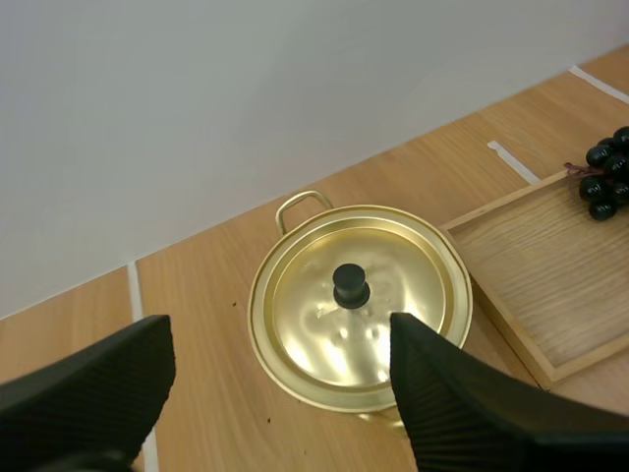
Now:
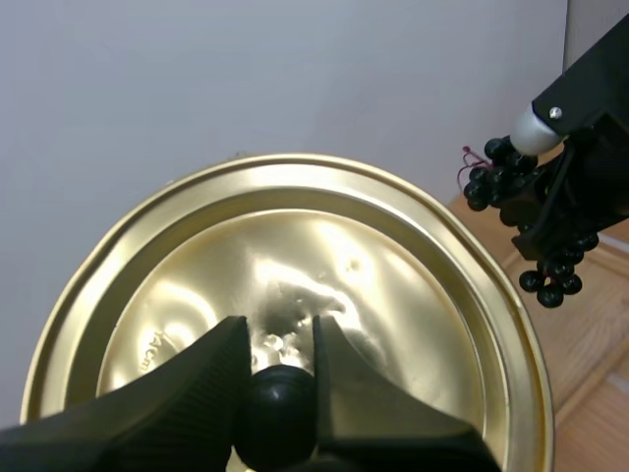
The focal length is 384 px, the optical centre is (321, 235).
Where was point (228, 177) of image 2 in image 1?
moved
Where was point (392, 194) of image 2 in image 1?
moved
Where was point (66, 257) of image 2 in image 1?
out of view
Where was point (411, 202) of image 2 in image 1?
moved
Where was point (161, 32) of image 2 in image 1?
out of view
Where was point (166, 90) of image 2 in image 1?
out of view
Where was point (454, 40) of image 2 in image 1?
out of view
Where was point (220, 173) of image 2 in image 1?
moved
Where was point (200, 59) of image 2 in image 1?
out of view
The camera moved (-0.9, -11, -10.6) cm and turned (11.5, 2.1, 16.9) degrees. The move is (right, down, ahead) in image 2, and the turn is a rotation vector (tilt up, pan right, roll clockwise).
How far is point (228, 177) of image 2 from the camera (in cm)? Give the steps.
Match in image 1: it moved, so can't triangulate
Depth by eye ≈ 14.0 cm
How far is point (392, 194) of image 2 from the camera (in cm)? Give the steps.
Match in image 1: it moved, so can't triangulate
Depth by eye ≈ 13.7 cm
